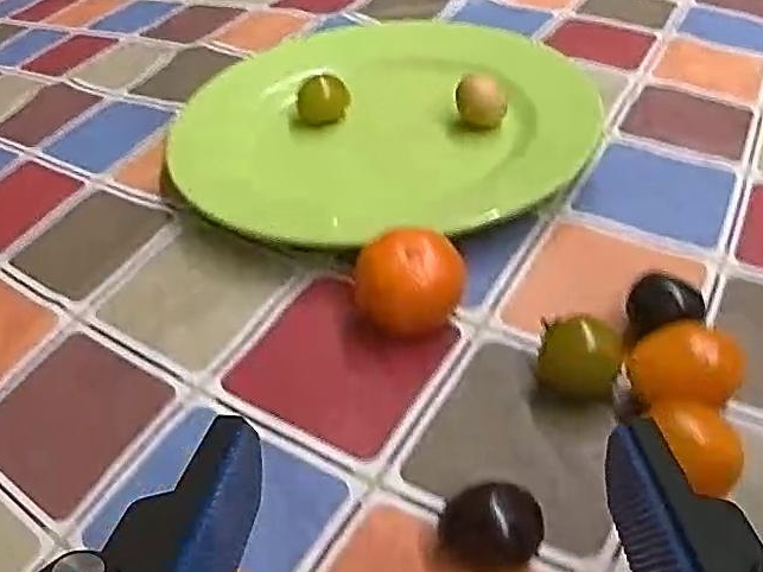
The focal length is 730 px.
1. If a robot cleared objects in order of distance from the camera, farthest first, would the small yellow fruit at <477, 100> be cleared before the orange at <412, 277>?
Yes
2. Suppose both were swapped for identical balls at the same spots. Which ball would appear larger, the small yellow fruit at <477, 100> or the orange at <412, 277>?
The orange
